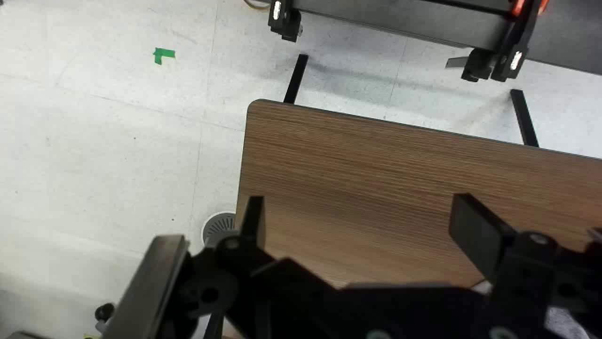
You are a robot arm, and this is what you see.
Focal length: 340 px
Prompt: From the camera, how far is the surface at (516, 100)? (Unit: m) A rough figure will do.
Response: It's roughly 1.08 meters from the lens.

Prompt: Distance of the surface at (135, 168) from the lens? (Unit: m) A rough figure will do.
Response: The camera is 1.39 meters from the surface at (135, 168).

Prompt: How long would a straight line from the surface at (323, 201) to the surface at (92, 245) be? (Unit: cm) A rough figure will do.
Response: Close to 145 centimeters.

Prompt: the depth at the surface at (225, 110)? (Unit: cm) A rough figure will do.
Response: The surface at (225, 110) sits about 126 centimeters away.

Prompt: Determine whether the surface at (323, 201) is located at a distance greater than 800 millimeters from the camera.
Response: no

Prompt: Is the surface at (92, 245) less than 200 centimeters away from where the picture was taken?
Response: yes

